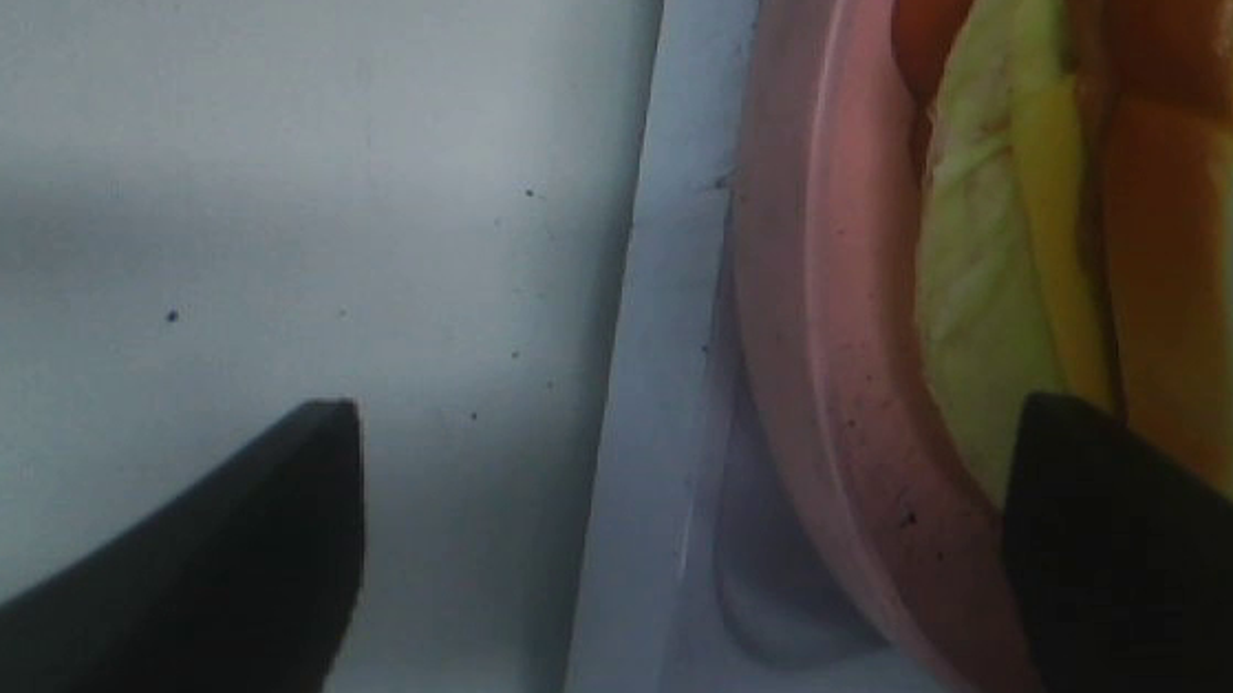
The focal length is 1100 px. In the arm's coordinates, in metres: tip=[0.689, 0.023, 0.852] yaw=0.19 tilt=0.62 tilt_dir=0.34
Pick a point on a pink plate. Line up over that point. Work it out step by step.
Pink plate: at (887, 499)
Going straight down, the gripper lands at: (350, 237)
Gap right in the image ≈ 0.070 m
Gap up in the image ≈ -0.044 m
Image right, in the arm's axes = (cos(yaw), sin(yaw)) = (cos(0.19), sin(0.19)) = (0.982, 0.189)
Image up, in the arm's axes = (-sin(yaw), cos(yaw)) = (-0.189, 0.982)
Move = gap right × image right + gap up × image up = 0.070 × (0.982, 0.189) + (-0.044) × (-0.189, 0.982) = (0.077, -0.030) m
Goal = tip + move = (0.689, 0.023) + (0.077, -0.030) = (0.766, -0.007) m
Distance to move = √(0.077² + (-0.030)²) = 0.083 m
Lined up to begin with (within 0.02 m)? 0.083 ≥ 0.02, so no
